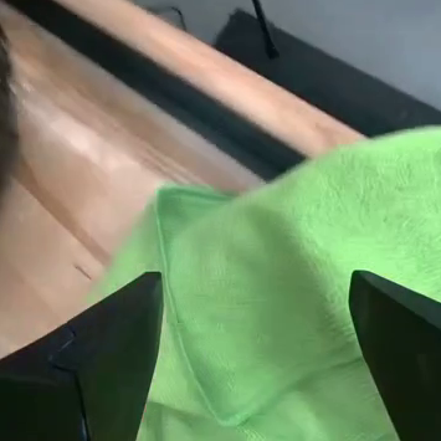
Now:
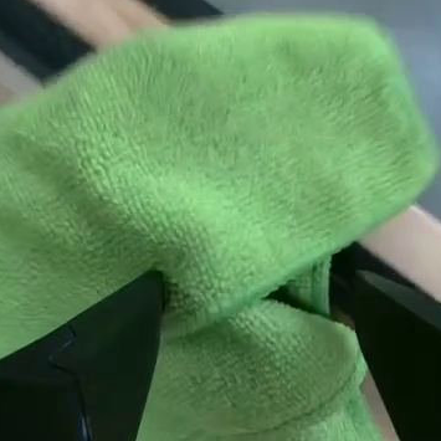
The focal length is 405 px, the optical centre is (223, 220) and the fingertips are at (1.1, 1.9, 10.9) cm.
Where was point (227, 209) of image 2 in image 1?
[389, 265]
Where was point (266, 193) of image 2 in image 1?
[419, 257]
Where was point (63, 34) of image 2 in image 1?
[283, 147]
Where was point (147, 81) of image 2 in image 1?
[342, 174]
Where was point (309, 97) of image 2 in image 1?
out of view
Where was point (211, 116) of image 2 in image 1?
[383, 198]
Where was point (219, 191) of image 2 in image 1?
[385, 252]
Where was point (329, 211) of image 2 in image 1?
out of view
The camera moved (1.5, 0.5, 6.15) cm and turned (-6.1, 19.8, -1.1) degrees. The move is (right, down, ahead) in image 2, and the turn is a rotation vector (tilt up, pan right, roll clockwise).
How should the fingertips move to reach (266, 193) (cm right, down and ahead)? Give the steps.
Same point in image 1: (419, 257)
Lens distortion: small
With the camera's turn undone = (419, 257) rotated by (6.1, -19.8, 1.1) degrees = (265, 214)
Shift in y = 214 − 193 = 21 px
Pixels from centre = 214 − 220 = -6 px
Depth = (focal length × move down − pixels from centre × move ahead) ÷ shift = (405 × 0.5 − (-6) × 6.15) ÷ 21 = (202.5 − (-36.9)) ÷ 21 = 239.4 ÷ 21 = 11.4 cm
Right of the camera = (x − centre x) × depth ÷ focal length = (266 − 223) × 11.4 ÷ 405 = 1.2 cm
Down from the camera = (y − centre y) × depth ÷ focal length = (193 − 220) × 11.4 ÷ 405 = -0.8 cm
Offset = (right, down, depth) − fingertips = (1.2, -0.8, 11.4) − (1.1, 1.9, 10.9) = (0.1, -2.7, 0.5) cm
If I closed now, would that point be between the fingertips? no
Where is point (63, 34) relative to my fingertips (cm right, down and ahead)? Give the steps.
Same point in image 1: (283, 147)
Lens distortion: small
With the camera's turn undone = (283, 147) rotated by (6.1, -19.8, 1.1) degrees = (143, 100)
Shift in x = 143 − 63 = 80 px
Pixels from centre = 143 − 223 = -80 px
Depth = (focal length × move right − pixels from centre × move ahead) ÷ shift = (405 × 1.5 − (-80) × 6.15) ÷ 80 = (607.5 − (-492)) ÷ 80 = 1099.5 ÷ 80 = 13.7 cm
Right of the camera = (x − centre x) × depth ÷ focal length = (63 − 223) × 13.7 ÷ 405 = -5.4 cm
Down from the camera = (y − centre y) × depth ÷ focal length = (34 − 220) × 13.7 ÷ 405 = -6.3 cm
Offset = (right, down, depth) − fingertips = (-5.4, -6.3, 13.7) − (1.1, 1.9, 10.9) = (-6.5, -8.2, 2.8) cm
If I closed now, would that point be between the fingertips? no
